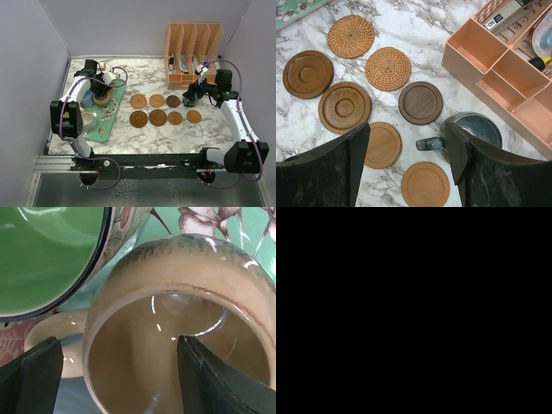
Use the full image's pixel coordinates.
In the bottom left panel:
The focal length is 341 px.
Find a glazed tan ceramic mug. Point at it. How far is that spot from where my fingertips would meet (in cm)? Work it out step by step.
Where the fingertips would meet: at (119, 344), depth ≈ 14.9 cm
Glazed tan ceramic mug: at (219, 289), depth ≈ 12.8 cm
Forward = object depth - fingertip depth = 12.8 - 14.9 = -2.1 cm
Right of the fingertips ≈ 3.9 cm
Down from the fingertips ≈ -2.3 cm
Total distance = √(forward² + right² + down²) = √((-2.1)² + 3.9² + (-2.3)²) = 5.0 cm
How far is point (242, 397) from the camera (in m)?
0.081
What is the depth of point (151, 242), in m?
0.164
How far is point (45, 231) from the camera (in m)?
0.215
